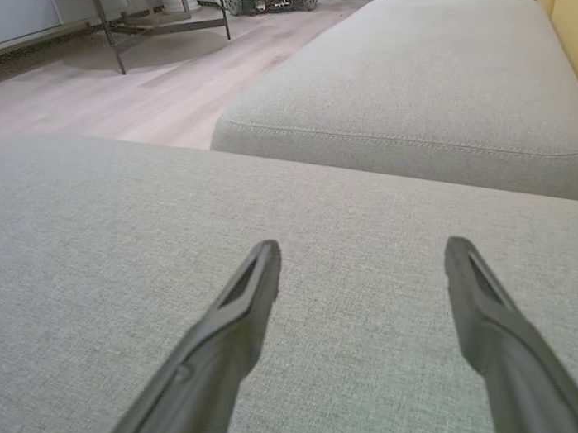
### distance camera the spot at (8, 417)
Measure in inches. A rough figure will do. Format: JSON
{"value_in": 8}

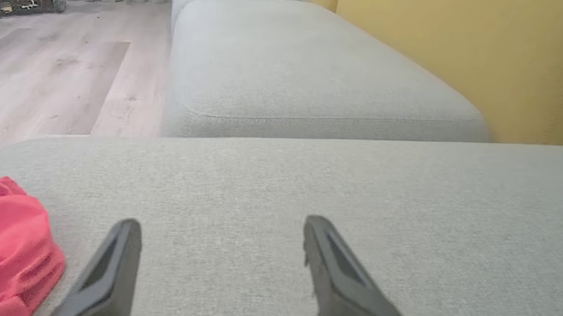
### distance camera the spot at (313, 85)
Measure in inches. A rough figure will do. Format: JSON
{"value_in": 30}

